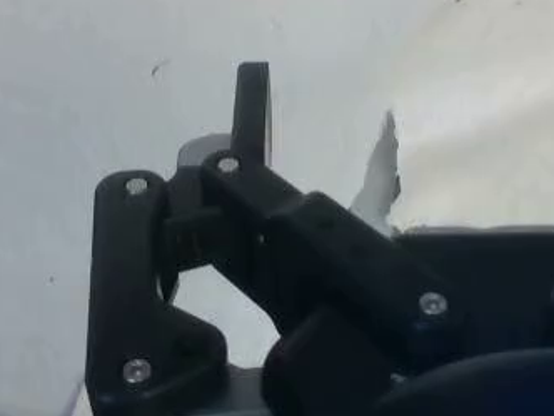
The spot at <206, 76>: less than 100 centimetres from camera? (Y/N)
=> Y
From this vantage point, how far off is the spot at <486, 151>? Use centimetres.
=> 68.8 centimetres
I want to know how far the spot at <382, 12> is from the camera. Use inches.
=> 24.1 inches
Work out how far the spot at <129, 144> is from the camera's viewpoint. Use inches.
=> 26.7 inches
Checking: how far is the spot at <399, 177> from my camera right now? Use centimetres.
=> 70.3 centimetres
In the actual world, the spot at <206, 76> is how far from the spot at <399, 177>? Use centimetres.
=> 15.6 centimetres
